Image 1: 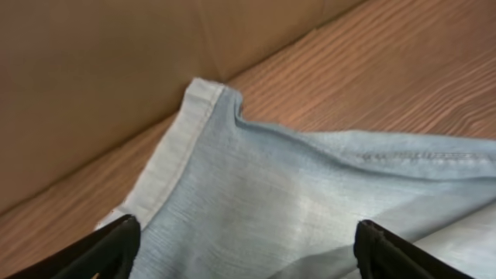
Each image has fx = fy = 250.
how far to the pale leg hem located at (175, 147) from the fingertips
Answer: 7.1 inches
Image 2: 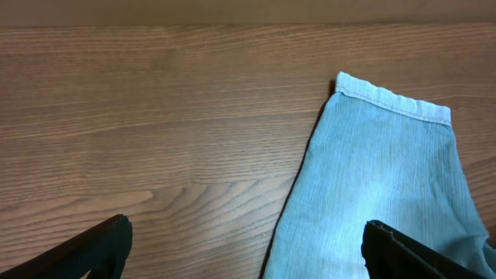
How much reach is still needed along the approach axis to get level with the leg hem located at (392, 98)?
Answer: 12.3 inches
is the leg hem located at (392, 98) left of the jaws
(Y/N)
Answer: N
